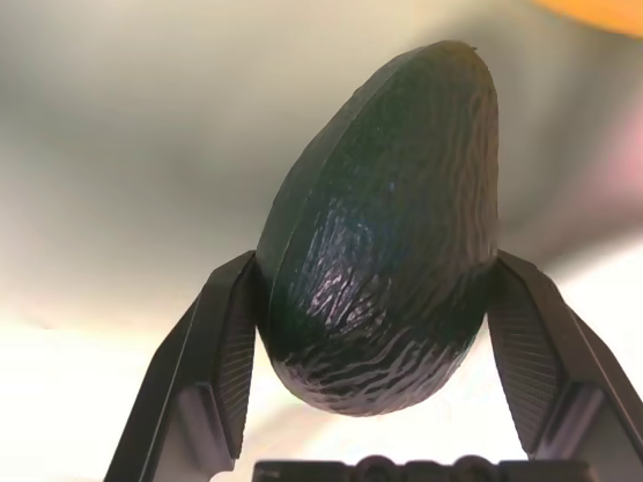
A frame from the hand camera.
Q1. Depth reading at point [191, 182]? Roughly is fine.
A1. 151 millimeters.

Q2. From where this photo was taken, how far away is the avocado near [381, 238]? Roughly is fine.
A2. 99 millimeters.

Q3. From the camera's point of view, is point [177, 403] or point [253, 318] farther away?
A3. Point [253, 318].

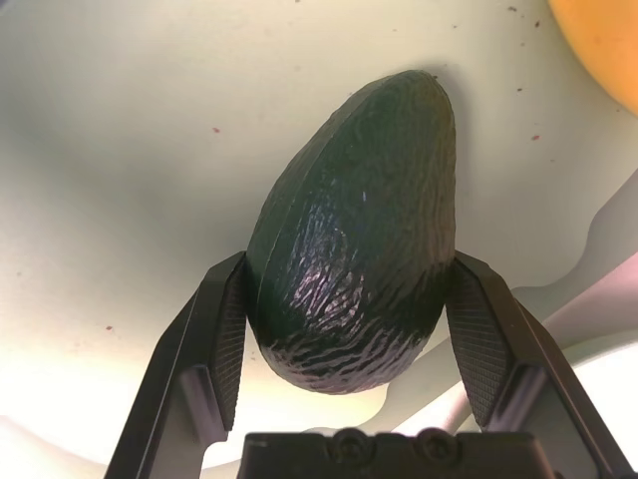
Q4. Depth reading at the avocado near [353, 239]? Roughly is fine.
A4. 95 millimeters.

Q5. From where this photo was taken, how far away is point [365, 317]? Roughly is fine.
A5. 97 millimeters.

Q6. From the camera's point of view, is point [28, 60] or point [499, 350] farther away?
A6. Point [28, 60].

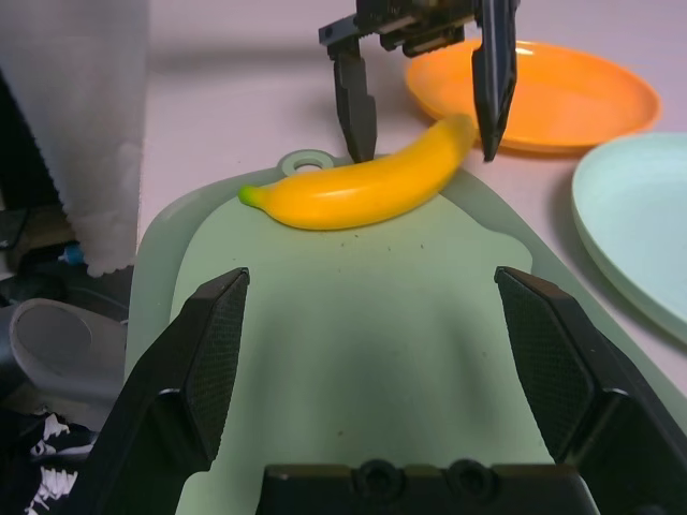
Q7. Depth reading at the yellow-orange plate near [559, 90]? Roughly is fine.
A7. 357 millimeters.

Q8. From where this photo was taken, how far away is point [199, 264]? Roughly is fine.
A8. 216 millimeters.

Q9. From the camera's point of view, is point [589, 34] or point [625, 179] farther away?
A9. Point [589, 34].

